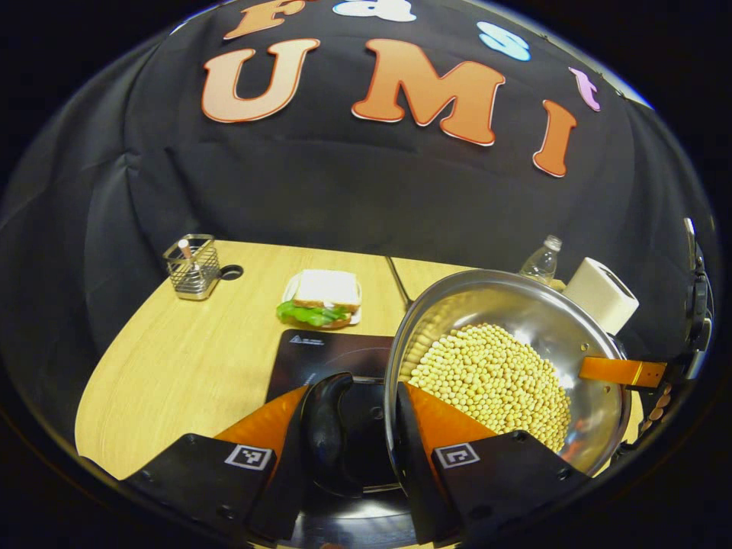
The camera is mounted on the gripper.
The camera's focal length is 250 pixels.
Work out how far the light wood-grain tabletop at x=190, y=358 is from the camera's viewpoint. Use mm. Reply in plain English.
Looks like 229mm.
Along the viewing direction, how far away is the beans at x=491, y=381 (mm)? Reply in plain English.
About 180mm from the camera.
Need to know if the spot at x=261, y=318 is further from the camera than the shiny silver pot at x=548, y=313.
yep
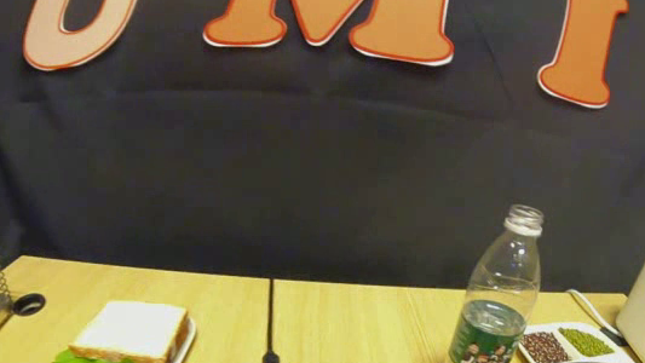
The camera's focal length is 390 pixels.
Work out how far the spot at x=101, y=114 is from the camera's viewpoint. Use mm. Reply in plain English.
Looks like 507mm.
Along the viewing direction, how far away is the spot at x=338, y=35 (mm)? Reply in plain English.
About 489mm from the camera.
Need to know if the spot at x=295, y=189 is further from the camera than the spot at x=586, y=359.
yep
